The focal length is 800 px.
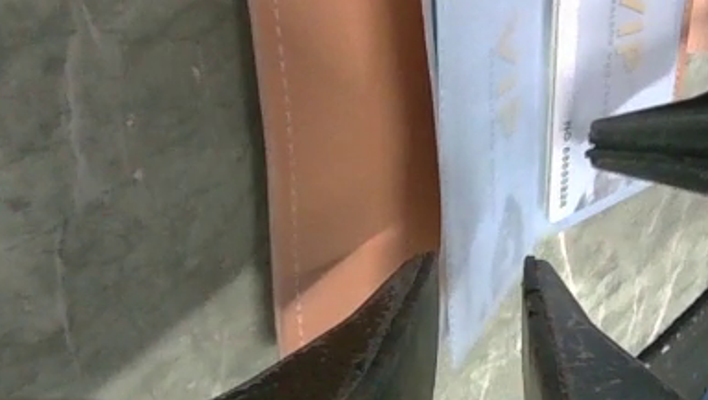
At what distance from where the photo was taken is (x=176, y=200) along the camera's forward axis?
149 mm

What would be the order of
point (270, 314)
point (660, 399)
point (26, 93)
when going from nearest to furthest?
1. point (660, 399)
2. point (26, 93)
3. point (270, 314)

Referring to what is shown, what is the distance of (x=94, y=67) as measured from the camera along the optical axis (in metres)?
0.13

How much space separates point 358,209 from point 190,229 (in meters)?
0.04

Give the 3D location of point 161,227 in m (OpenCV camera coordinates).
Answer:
(-0.033, 0.005, 0.149)

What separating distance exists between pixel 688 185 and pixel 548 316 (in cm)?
8.3

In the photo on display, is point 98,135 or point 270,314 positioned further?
point 270,314

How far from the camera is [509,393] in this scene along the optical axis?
245 mm

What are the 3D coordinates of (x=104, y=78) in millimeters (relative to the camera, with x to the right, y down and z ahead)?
(-38, -19, 134)

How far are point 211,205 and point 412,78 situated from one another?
0.164 ft

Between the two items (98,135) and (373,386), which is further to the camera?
(98,135)

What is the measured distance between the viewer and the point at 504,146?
0.594 feet

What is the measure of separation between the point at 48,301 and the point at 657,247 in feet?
0.70

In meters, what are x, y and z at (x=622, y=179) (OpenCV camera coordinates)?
(0.079, -0.006, 0.226)

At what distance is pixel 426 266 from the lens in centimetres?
13.4

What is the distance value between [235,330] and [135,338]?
0.067 feet

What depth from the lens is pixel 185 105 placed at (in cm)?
14.4

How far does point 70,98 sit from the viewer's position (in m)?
0.13

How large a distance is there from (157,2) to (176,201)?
1.37 inches

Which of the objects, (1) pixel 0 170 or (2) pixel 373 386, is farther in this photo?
(1) pixel 0 170

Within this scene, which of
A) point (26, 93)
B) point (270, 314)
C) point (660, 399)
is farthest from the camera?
point (270, 314)

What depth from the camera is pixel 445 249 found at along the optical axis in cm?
17.7

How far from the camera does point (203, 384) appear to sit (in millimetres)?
166
